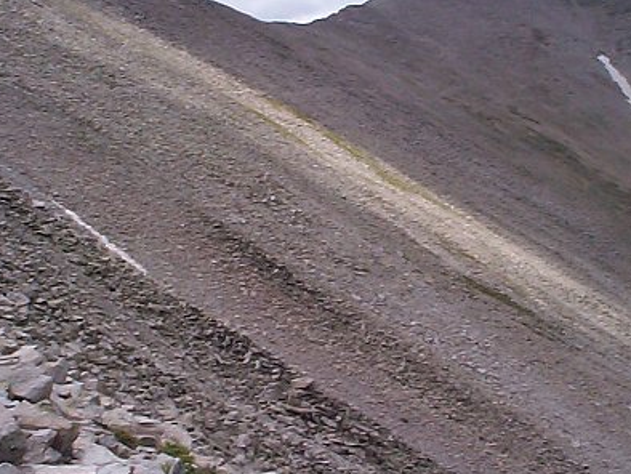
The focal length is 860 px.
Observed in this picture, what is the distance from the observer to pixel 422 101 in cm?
4981

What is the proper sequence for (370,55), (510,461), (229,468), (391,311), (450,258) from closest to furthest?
(229,468)
(510,461)
(391,311)
(450,258)
(370,55)

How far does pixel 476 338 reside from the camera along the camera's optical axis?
21.0 metres

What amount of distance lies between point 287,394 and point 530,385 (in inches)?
285

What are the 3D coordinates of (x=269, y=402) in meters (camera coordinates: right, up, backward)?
(-0.80, -2.91, -15.19)

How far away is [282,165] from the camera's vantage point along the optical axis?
25841 mm

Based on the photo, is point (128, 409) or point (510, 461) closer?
point (128, 409)

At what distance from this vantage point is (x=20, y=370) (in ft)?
34.5

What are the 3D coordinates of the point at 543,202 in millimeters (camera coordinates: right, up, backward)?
(10692, 1617, -39987)

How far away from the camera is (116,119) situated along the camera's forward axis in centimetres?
2420

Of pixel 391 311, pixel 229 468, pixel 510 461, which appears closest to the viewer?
pixel 229 468

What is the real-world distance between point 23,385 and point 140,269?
7350 millimetres

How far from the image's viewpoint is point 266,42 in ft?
138

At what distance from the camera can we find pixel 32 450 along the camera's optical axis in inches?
336

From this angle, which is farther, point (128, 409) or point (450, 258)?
point (450, 258)

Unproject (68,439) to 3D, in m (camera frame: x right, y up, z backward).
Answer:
(-2.58, -2.11, -9.08)

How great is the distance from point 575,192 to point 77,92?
2985cm

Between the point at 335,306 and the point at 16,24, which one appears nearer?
the point at 335,306

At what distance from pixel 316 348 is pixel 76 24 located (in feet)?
58.6

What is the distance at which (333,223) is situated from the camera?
23218 millimetres

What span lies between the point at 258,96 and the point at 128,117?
963 cm

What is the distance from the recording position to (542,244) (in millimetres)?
32925

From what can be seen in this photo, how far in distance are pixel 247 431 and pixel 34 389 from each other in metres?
4.23
